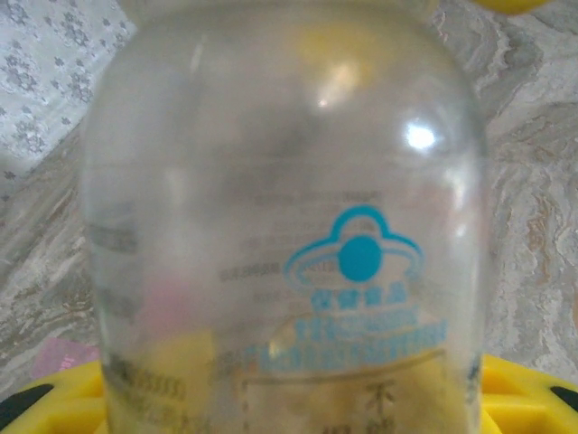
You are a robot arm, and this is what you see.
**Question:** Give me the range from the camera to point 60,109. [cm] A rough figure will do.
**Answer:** 55

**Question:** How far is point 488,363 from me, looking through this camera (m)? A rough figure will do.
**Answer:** 0.07

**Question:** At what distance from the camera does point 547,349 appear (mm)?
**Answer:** 206

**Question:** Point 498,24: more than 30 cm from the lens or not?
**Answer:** yes

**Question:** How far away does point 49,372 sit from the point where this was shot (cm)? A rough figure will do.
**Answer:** 29

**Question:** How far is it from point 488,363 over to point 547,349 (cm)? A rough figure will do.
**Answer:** 18

